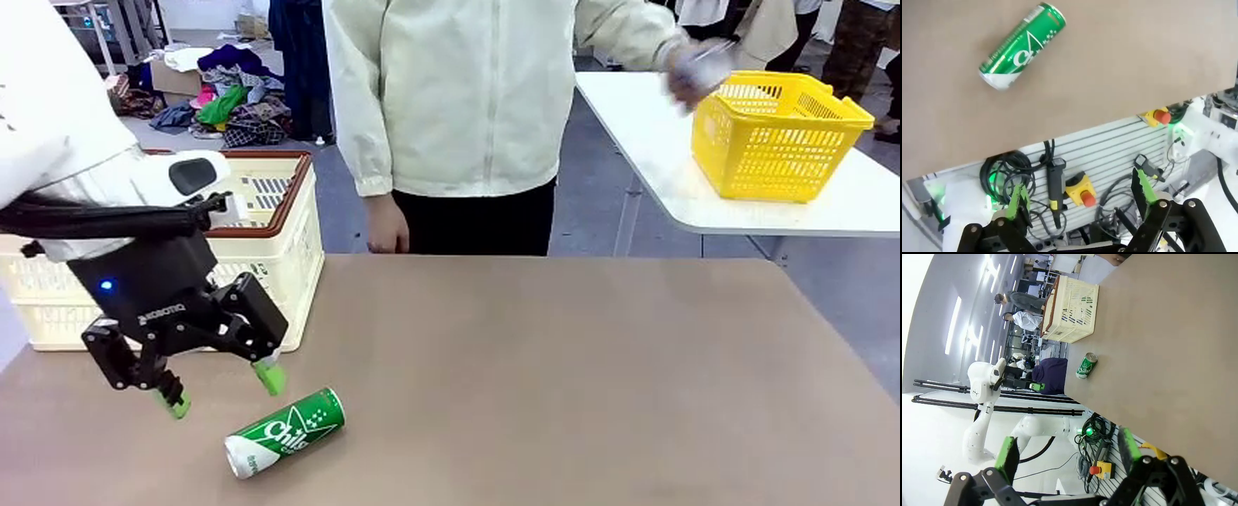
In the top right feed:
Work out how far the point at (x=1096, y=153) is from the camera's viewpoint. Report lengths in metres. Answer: 0.590 m
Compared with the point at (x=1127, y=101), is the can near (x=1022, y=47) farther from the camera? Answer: no
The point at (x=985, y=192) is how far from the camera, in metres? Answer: 0.438 m
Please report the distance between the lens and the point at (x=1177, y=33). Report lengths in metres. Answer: 0.354 m
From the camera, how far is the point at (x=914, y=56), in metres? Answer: 0.208 m
